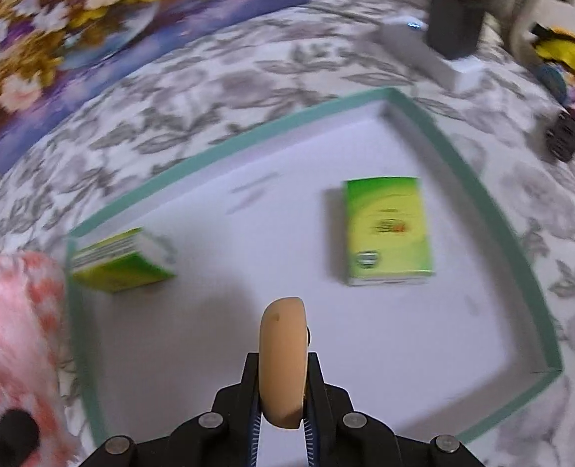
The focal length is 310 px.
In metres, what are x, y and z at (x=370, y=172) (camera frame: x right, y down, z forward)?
(0.060, -0.045, 0.215)

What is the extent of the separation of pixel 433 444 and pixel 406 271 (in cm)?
10.5

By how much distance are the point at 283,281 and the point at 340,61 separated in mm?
238

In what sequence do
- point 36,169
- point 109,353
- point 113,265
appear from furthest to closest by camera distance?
point 36,169 → point 109,353 → point 113,265

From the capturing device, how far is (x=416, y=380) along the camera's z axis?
5.97 inches

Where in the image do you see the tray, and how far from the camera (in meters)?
(491,209), 0.163 meters

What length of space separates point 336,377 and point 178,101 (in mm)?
306

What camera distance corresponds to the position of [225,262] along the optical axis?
20.4cm

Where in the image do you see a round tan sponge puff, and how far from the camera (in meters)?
(283, 358), 0.087 meters

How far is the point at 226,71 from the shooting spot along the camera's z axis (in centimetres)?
30.5

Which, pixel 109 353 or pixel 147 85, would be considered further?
pixel 147 85

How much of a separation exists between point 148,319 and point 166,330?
0.060 feet

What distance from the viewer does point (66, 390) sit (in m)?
0.19

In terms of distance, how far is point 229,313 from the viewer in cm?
18.8

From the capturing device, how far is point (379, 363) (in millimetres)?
160

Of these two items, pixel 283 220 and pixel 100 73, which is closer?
pixel 283 220

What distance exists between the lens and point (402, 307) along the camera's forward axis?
17.1 cm

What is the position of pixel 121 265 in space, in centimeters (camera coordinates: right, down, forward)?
(-10.3, 1.7, 17.0)

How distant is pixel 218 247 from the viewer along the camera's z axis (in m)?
0.21
